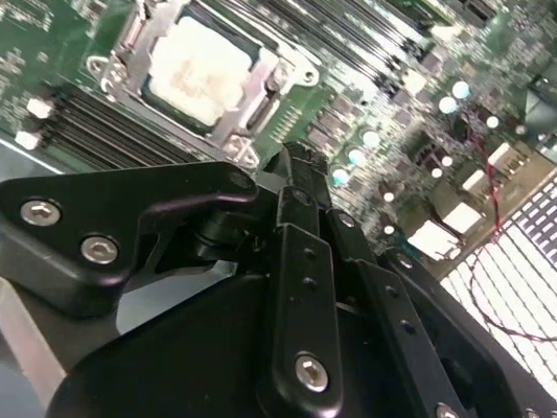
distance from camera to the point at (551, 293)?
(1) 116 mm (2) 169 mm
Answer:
2
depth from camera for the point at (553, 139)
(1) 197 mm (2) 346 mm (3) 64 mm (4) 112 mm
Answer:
1
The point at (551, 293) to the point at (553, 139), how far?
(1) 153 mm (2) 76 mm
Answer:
2
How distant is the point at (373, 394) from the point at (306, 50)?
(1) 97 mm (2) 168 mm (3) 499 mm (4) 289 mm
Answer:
2
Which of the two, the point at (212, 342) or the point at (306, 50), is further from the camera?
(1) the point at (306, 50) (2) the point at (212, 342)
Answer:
1
